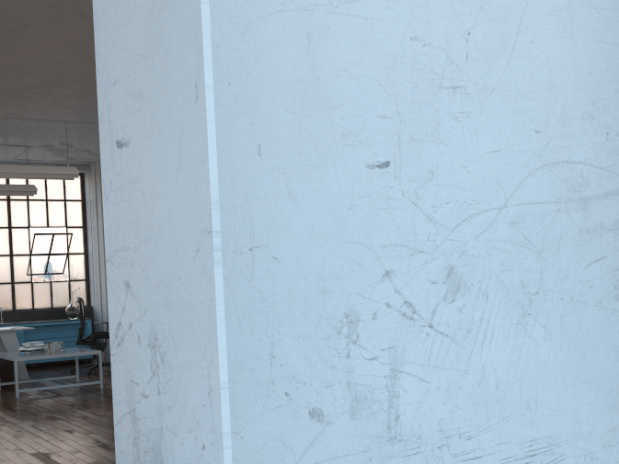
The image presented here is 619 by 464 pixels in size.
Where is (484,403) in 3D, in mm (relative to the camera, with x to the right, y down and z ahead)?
(335, 330, 1553)

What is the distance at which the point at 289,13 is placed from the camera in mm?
1382

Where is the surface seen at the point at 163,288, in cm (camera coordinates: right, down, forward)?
(-18, 7, 100)

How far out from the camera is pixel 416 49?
1.53 meters

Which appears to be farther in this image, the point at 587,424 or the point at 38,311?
the point at 38,311

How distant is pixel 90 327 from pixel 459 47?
12.1m

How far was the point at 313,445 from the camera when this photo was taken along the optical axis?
1.34 metres

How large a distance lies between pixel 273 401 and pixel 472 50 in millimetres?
784

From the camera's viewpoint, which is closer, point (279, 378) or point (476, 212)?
point (279, 378)

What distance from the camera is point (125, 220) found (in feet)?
3.64

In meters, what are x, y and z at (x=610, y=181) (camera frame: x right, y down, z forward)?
(0.65, -0.11, 1.80)

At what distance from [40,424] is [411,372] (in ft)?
20.6

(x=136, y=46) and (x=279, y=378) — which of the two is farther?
(x=279, y=378)

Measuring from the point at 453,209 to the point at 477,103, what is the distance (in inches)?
8.7

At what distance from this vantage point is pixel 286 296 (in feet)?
4.38

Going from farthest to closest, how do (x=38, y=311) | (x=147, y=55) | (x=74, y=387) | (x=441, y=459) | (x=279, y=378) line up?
(x=38, y=311), (x=74, y=387), (x=441, y=459), (x=279, y=378), (x=147, y=55)

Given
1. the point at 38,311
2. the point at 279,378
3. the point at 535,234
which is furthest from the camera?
the point at 38,311

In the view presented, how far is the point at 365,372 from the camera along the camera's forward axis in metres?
1.41

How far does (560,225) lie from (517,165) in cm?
17

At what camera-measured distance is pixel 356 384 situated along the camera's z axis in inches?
55.0

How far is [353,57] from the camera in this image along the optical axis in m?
1.45

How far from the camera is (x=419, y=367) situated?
148cm

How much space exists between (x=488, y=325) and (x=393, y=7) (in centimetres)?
62
